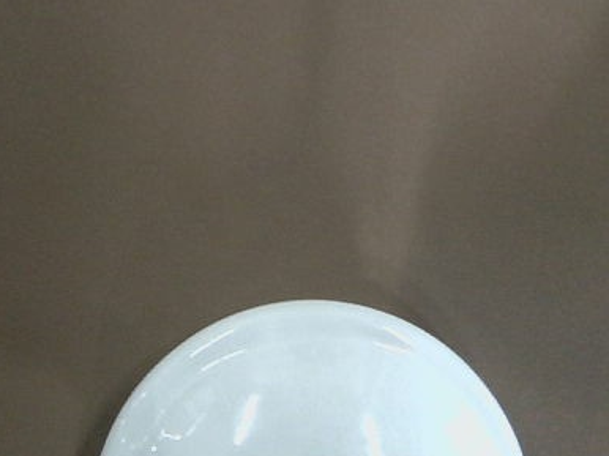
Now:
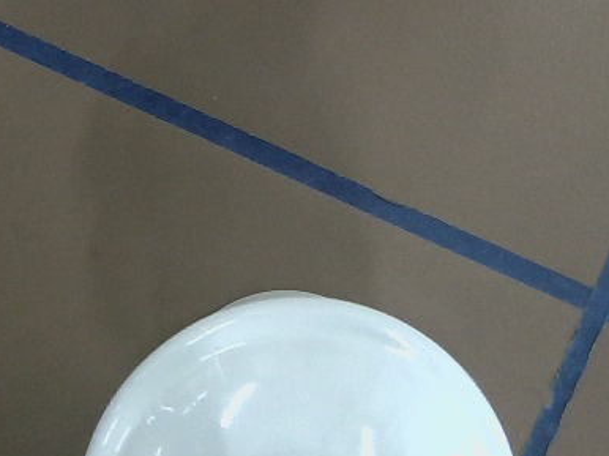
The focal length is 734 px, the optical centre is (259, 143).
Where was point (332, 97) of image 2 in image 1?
out of view
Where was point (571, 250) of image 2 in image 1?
out of view
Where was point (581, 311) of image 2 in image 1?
out of view
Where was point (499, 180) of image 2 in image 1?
out of view
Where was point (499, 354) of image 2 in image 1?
out of view
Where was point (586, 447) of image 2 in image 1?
out of view
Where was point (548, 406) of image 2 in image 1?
out of view
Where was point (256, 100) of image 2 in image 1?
out of view
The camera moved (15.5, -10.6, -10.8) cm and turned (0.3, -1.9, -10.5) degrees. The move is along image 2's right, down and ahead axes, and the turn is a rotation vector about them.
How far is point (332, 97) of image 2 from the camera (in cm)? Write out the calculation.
Match in image 1: out of view, so can't triangulate
Depth ≈ 30.0 cm
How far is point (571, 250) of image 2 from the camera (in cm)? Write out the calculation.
Match in image 1: out of view, so can't triangulate
Depth ≈ 29.8 cm
